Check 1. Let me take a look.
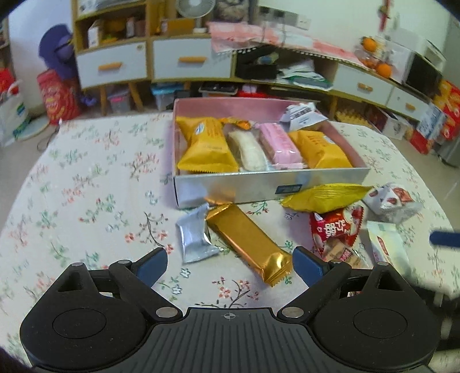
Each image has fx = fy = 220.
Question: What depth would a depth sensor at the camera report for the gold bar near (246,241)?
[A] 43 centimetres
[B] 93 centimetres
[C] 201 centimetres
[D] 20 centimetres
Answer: [D] 20 centimetres

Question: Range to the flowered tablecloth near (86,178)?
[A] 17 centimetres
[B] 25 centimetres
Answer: [B] 25 centimetres

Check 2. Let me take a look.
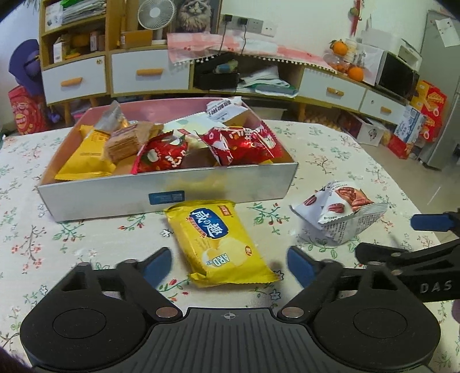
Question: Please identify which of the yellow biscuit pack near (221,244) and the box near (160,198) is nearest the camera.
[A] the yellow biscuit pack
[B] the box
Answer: [A] the yellow biscuit pack

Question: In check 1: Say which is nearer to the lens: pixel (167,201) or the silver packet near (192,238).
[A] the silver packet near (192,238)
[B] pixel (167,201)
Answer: [A] the silver packet near (192,238)

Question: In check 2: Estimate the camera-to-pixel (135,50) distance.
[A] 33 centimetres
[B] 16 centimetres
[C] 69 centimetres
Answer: [C] 69 centimetres

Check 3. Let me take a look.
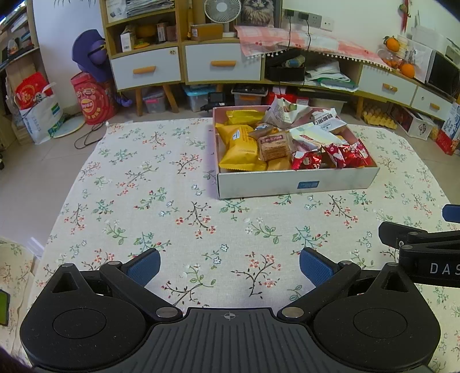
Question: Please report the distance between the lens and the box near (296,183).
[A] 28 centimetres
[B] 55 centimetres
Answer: [A] 28 centimetres

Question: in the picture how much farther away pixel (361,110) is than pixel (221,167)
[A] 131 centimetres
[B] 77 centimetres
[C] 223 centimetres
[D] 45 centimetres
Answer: [B] 77 centimetres

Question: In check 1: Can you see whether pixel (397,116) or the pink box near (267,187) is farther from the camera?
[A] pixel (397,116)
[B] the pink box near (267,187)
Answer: [A] pixel (397,116)

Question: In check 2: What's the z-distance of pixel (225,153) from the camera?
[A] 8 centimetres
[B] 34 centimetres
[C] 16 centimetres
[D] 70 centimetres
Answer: [C] 16 centimetres

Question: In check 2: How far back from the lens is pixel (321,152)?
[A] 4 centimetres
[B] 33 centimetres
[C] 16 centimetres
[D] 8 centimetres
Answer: [B] 33 centimetres

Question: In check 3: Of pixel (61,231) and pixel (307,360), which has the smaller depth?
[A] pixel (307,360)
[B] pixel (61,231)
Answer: [A] pixel (307,360)

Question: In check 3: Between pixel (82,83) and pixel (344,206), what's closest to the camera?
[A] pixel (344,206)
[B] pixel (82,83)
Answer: [A] pixel (344,206)

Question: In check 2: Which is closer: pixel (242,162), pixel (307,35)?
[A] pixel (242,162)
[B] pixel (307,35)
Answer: [A] pixel (242,162)

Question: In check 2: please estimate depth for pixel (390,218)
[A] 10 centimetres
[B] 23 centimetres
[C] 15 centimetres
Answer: [B] 23 centimetres

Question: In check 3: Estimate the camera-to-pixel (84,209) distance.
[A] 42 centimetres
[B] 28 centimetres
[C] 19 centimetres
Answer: [B] 28 centimetres

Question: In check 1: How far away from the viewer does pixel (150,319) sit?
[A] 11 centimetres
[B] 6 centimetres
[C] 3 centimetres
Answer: [B] 6 centimetres

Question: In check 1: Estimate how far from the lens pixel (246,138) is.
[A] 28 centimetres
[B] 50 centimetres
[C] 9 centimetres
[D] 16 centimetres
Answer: [A] 28 centimetres

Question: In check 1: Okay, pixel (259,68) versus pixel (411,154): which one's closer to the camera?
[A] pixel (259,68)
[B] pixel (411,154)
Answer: [A] pixel (259,68)

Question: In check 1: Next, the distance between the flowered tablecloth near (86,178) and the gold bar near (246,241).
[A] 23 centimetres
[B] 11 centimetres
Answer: [A] 23 centimetres

